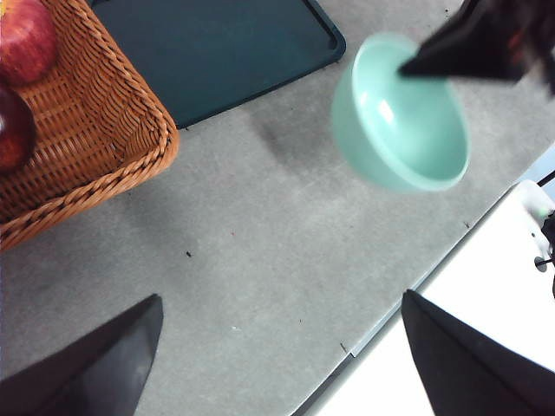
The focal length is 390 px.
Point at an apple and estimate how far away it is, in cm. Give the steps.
Position in the image: (18, 130)
Edge pixels: (18, 95), (18, 168)
Apparent span = 168 − 95 = 73 px
Actual span ≈ 5.0 cm
Depth = focal length × actual span / apparent span = 390 × 5.0 / 73 = 26.7 cm
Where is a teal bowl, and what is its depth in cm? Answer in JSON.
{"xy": [400, 126], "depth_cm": 38.6}
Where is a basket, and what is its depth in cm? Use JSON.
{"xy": [108, 136], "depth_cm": 33.3}
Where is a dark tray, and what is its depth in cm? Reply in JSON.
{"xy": [209, 55], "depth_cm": 41.1}
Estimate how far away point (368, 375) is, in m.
0.35
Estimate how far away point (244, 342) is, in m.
0.32
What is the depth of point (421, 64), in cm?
32.7
